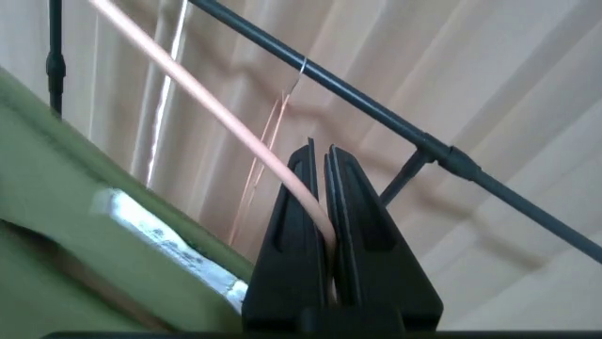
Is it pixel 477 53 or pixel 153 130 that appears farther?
pixel 153 130

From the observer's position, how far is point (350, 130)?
2.161 feet

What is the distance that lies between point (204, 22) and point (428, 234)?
687 mm

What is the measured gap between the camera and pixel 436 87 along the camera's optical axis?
0.550 metres

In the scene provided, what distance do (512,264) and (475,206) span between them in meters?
0.187

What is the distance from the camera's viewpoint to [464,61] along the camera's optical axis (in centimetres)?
51.2

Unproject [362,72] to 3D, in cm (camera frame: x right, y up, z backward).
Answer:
(12.1, 18.7, -59.0)

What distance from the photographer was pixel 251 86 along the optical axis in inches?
26.34

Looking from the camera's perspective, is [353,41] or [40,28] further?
[40,28]

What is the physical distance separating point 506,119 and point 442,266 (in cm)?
40.7

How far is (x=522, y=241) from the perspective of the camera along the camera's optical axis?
672mm

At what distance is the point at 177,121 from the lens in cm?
78.3

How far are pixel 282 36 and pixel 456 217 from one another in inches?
21.41

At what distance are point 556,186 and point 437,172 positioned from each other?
216mm

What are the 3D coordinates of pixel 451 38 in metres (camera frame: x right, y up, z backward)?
(0.247, 0.214, -0.498)

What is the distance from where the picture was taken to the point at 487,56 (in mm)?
498

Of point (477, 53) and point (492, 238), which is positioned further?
point (492, 238)

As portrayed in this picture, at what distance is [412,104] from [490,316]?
64.5 cm

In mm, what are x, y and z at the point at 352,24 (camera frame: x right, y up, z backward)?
(94, 260, -550)

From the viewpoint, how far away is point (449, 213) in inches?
27.23

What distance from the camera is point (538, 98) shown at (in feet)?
1.677
